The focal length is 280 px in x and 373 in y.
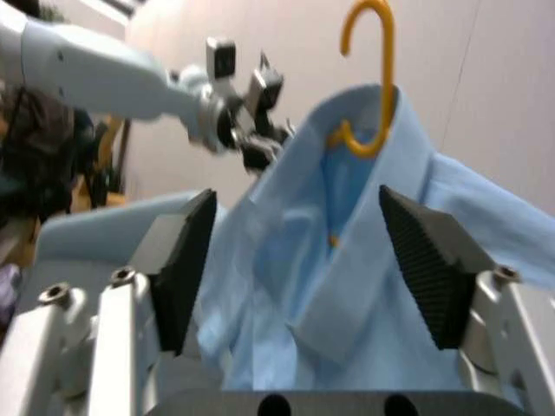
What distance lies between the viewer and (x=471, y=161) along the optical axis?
1.942 ft

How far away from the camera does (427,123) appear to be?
0.664 meters

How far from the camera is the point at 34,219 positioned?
168.3 cm

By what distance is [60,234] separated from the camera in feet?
3.958
